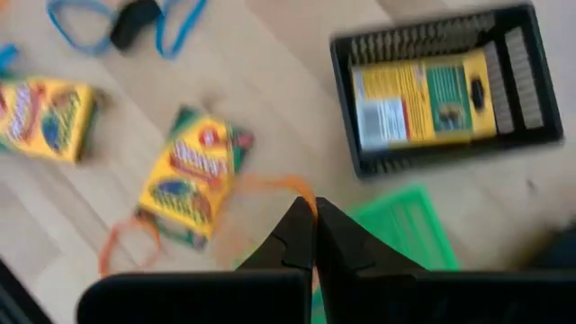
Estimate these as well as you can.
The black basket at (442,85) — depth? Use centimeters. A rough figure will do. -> 26 centimetres
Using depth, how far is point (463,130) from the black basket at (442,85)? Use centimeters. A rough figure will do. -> 4 centimetres
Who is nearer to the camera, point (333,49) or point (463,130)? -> Point (333,49)
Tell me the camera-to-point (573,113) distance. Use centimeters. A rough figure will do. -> 27 centimetres
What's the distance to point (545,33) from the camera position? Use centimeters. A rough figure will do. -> 27 centimetres
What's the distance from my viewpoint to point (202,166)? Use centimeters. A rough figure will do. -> 26 centimetres
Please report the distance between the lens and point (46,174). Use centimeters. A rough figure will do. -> 27 centimetres
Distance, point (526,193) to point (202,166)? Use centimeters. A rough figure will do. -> 30 centimetres
